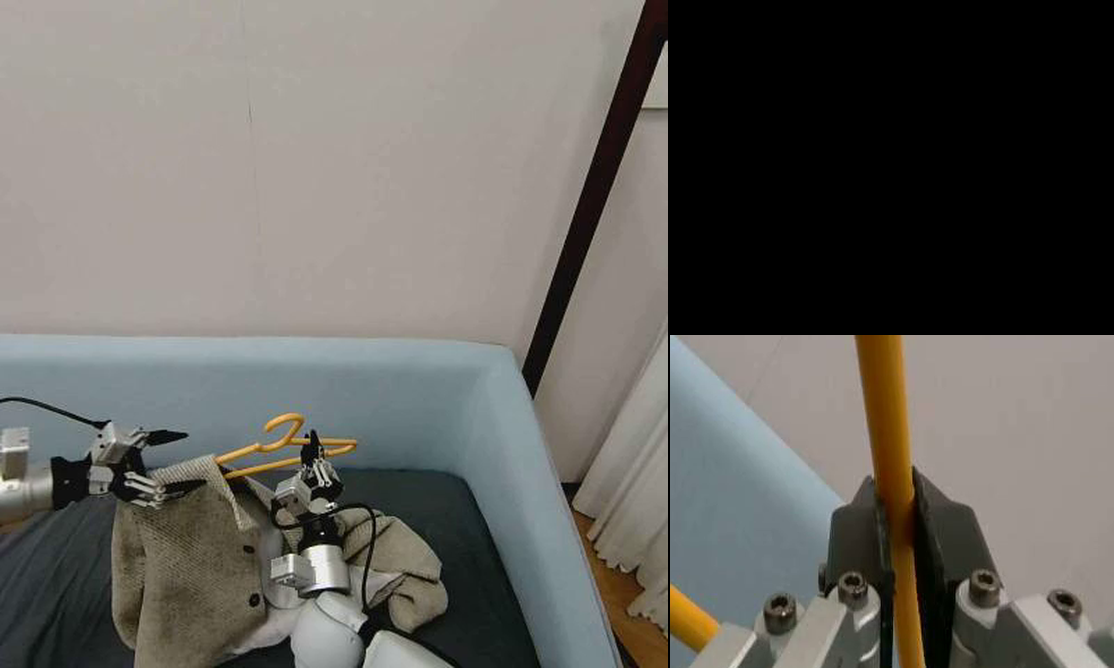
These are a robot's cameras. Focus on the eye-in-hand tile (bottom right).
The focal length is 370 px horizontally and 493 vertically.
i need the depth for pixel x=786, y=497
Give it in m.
0.464m.
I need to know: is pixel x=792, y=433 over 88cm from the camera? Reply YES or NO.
NO
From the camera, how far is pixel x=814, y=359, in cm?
It's 57.6cm away.
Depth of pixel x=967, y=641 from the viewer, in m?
That's 0.088m.
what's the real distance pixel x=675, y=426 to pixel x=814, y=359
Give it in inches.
My estimate is 9.0in.
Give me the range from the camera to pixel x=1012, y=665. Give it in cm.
Its depth is about 7.8cm.
